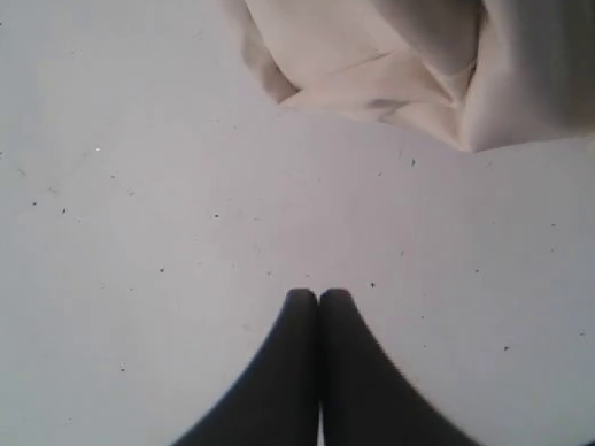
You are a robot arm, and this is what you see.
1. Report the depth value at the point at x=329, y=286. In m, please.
Relative to the camera, the point at x=329, y=286 sits at a depth of 0.272 meters.
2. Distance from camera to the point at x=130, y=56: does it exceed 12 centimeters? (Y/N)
Y.
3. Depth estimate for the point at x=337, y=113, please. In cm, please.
Measured from the camera, the point at x=337, y=113 is 26.0 centimeters away.
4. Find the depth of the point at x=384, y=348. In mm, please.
From where the picture was taken, the point at x=384, y=348 is about 274 millimeters away.
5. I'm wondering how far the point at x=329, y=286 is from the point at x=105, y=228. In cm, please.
A straight line from the point at x=105, y=228 to the point at x=329, y=286 would be 11.1 centimeters long.
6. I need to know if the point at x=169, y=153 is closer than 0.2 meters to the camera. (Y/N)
N.
